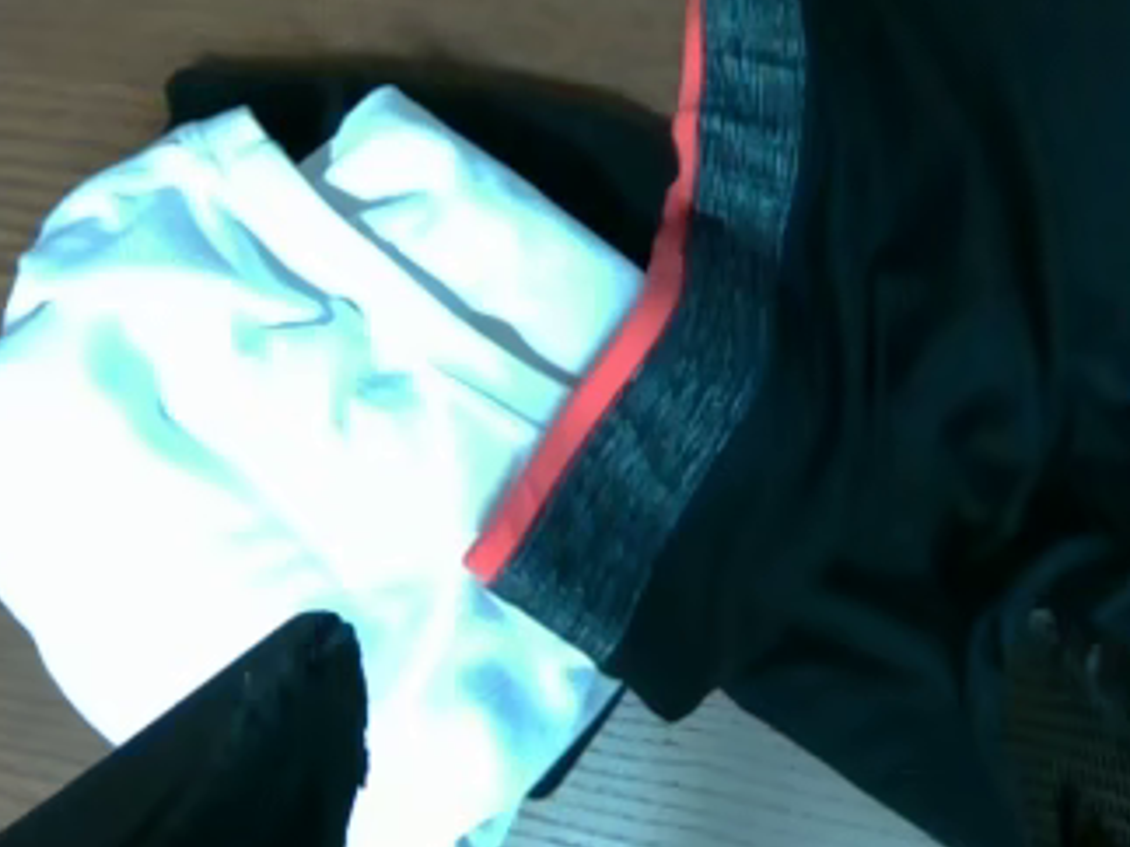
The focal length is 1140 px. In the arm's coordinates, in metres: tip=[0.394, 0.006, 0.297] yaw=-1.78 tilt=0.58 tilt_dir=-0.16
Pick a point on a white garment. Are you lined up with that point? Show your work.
White garment: pixel (232, 439)
Going straight down, the gripper lands at: (709, 487)
Error right in the picture ≈ -0.138 m
Error up in the picture ≈ 0.013 m
Picture right, in the arm's axes = (cos(yaw), sin(yaw)) = (cos(-1.78), sin(-1.78)) = (-0.208, -0.978)
Picture up, in the arm's axes = (-sin(yaw), cos(yaw)) = (0.978, -0.208)
Move = error right × picture right + error up × picture up = -0.138 × (-0.208, -0.978) + 0.013 × (0.978, -0.208) = (0.041, 0.132) m
Goal = tip + move = (0.394, 0.006) + (0.041, 0.132) = (0.435, 0.138) m
Distance to move = √(0.041² + 0.132²) = 0.138 m
Lined up (within 0.02 m)? 0.138 ≥ 0.02, so no
